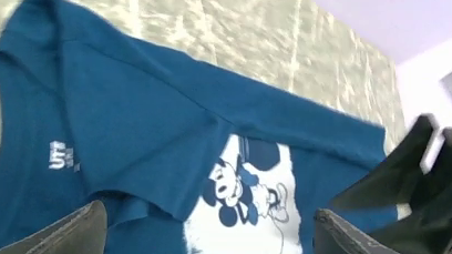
Tell me how much farther the gripper must advance to line up with the blue cloth located at 211,164. Reply in plain English.
The blue cloth located at 211,164 is 20.0 centimetres ahead.

